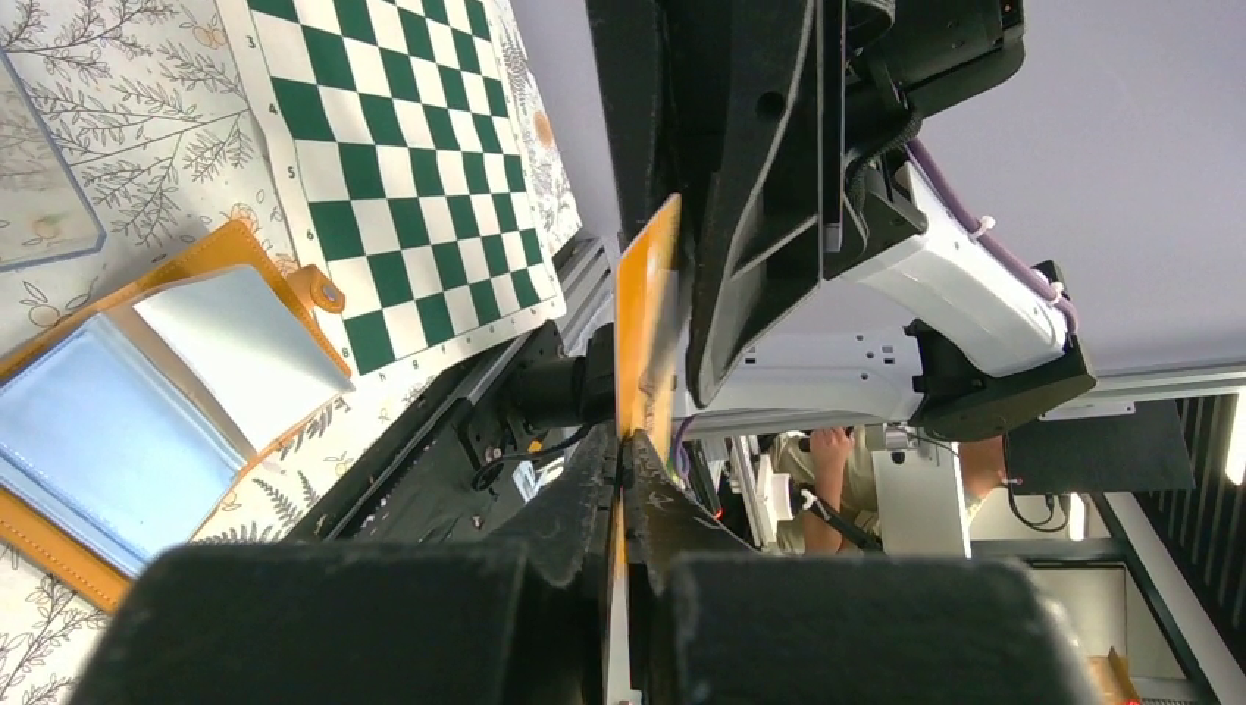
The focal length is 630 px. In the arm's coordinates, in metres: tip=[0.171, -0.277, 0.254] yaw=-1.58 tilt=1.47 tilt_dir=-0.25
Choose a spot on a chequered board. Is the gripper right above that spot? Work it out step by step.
Chequered board: at (373, 84)
Spot straight below the gripper: (30, 509)
Gap right in the picture ≈ 0.102 m
Gap up in the picture ≈ 0.324 m
Picture right, in the arm's axes = (cos(yaw), sin(yaw)) = (cos(-1.58), sin(-1.58)) = (-0.009, -1.000)
Picture up, in the arm's axes = (-sin(yaw), cos(yaw)) = (1.000, -0.009)
Move = gap right · picture right + gap up · picture up = 0.102 · (-0.009, -1.000) + 0.324 · (1.000, -0.009) = (0.323, -0.105) m
Goal = tip + move = (0.171, -0.277) + (0.323, -0.105) = (0.494, -0.382) m
Length of the move = √(0.323² + (-0.105)²) = 0.340 m
Lined up (within 0.02 m)? 0.340 ≥ 0.02, so no
